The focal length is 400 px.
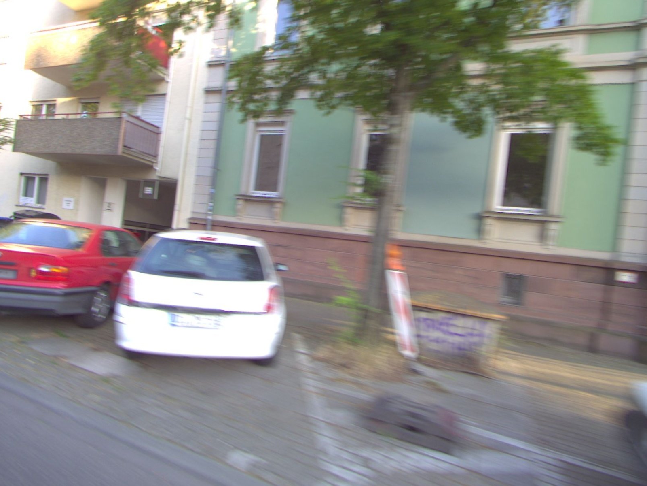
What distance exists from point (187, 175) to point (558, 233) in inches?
401

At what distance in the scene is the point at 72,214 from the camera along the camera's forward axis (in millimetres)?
14392

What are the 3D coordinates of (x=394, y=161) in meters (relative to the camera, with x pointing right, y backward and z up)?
(0.95, -5.44, 1.06)

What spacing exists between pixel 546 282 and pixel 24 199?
60.2 feet

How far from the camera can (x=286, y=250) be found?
1087 centimetres

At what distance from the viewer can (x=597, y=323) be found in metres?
7.97

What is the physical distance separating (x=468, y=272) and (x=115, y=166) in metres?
11.9

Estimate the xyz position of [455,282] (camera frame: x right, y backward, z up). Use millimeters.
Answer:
(3014, -9109, -880)

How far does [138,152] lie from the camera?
43.7 feet

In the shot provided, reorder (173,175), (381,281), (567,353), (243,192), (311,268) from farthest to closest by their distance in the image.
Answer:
1. (173,175)
2. (243,192)
3. (311,268)
4. (567,353)
5. (381,281)

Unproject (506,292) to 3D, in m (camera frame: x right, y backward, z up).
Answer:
(4.03, -8.81, -1.04)

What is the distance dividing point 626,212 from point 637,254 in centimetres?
80

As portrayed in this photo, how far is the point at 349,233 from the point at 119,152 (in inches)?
281

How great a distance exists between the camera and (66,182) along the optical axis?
576 inches

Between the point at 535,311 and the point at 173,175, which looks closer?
the point at 535,311

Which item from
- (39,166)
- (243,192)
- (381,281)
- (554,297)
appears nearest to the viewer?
(381,281)

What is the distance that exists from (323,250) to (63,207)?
1053 cm

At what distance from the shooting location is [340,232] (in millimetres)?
10340

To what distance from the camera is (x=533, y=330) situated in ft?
27.2

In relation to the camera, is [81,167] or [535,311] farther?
[81,167]

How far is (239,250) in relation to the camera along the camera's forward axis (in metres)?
4.04

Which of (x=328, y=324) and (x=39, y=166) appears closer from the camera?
(x=328, y=324)

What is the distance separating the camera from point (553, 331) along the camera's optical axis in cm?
816
